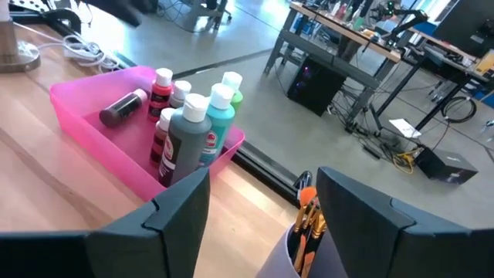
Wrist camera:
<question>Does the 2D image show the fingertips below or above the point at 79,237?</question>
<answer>In the 2D image, the fingertips are above the point at 79,237.</answer>
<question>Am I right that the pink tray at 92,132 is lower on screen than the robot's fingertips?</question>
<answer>Nope.</answer>
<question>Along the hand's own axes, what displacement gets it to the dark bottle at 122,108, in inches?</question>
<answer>Move the gripper 8.8 in to the left, 2.0 in down and 12.8 in forward.</answer>
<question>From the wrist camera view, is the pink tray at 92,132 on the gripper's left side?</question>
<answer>Yep</answer>
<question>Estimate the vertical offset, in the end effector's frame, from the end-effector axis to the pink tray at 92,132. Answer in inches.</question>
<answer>The gripper's vertical error to the pink tray at 92,132, expressed in its own frame, is 2.2 in down.</answer>
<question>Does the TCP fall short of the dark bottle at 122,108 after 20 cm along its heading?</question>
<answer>Yep</answer>
